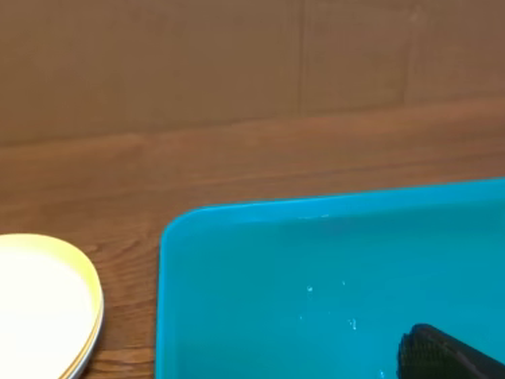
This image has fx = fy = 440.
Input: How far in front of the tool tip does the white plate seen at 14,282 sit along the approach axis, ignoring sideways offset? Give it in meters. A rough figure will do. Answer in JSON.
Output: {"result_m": 0.21}
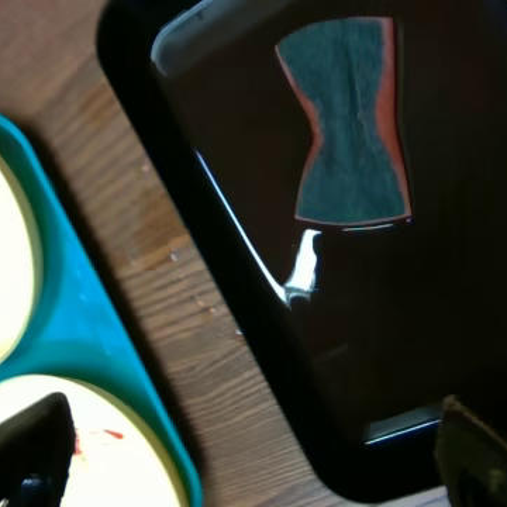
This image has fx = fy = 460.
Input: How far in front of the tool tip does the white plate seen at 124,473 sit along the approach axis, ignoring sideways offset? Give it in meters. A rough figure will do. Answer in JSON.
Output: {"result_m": 0.13}
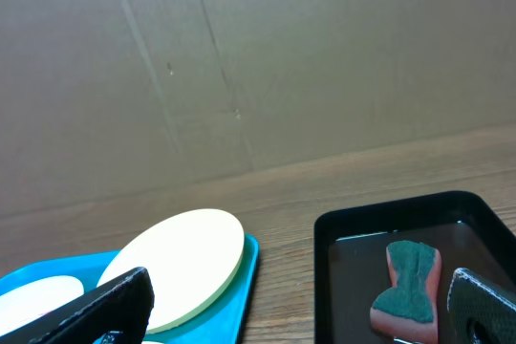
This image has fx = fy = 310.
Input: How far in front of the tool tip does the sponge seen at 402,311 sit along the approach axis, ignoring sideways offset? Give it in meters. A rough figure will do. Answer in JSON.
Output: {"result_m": 0.11}
